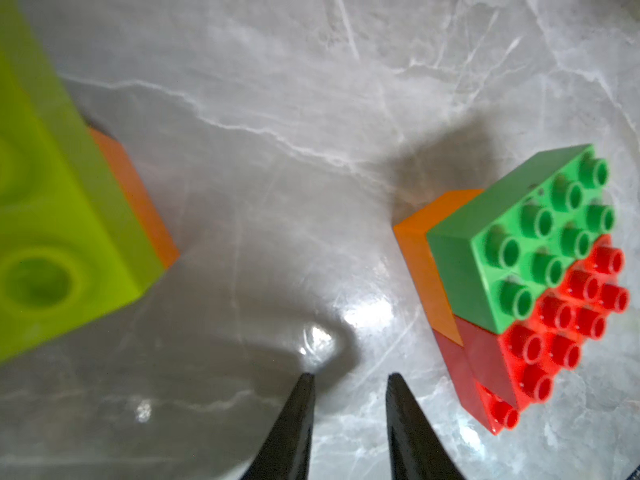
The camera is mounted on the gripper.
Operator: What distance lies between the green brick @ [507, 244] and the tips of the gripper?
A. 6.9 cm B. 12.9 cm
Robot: A. 6.9 cm
